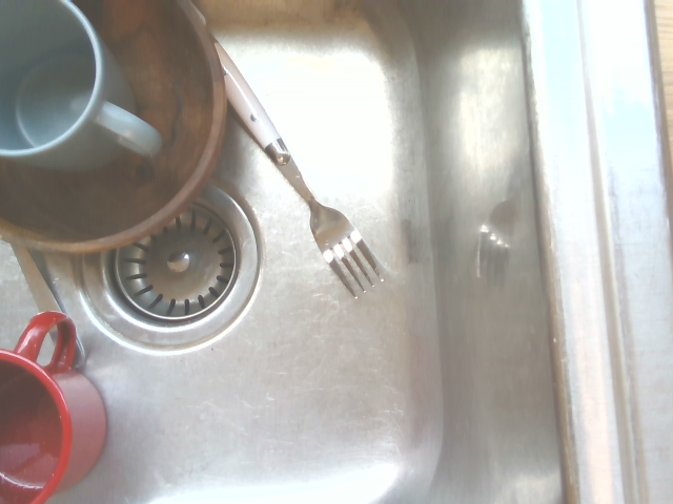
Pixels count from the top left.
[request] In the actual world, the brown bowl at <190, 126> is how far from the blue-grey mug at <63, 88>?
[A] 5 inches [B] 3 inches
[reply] B
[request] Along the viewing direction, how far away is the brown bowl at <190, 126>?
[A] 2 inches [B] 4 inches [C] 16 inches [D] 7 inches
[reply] C
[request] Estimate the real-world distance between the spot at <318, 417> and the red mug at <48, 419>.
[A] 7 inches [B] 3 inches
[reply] A
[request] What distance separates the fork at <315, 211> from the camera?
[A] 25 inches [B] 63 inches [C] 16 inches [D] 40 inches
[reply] C
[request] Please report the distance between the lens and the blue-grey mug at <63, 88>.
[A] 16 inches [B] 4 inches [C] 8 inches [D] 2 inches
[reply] A
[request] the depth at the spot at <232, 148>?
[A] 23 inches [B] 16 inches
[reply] B
